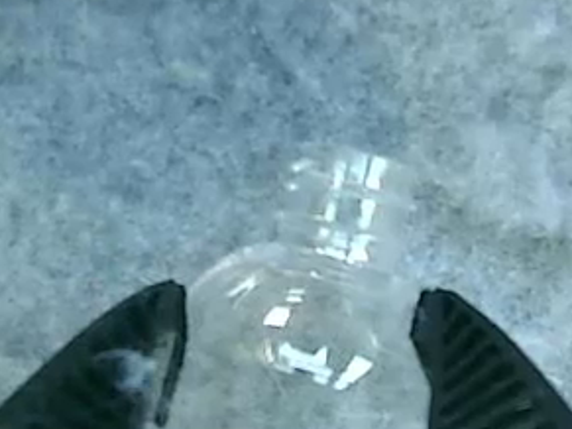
how far away is the surface at 4,311 from the camera in this shot
Estimated at 14.4 cm.
Measure the straight-line distance from the surface at 46,189 to the surface at 515,333.
I'd say 7.9 cm.
Report the depth value at the surface at 126,111.
Approximately 13.2 cm.
What depth would a depth sensor at the camera report for the surface at 514,300?
Its depth is about 14.4 cm.
depth from camera for the surface at 356,394
It's 15.1 cm away.
Depth estimate for the surface at 490,248, please.
The depth is 14.1 cm.
Could you estimate how far the surface at 515,333 is from the camera?
Roughly 14.7 cm from the viewpoint.
does the surface at 46,189 exceed 20 cm in distance from the camera
Return a boolean.
False
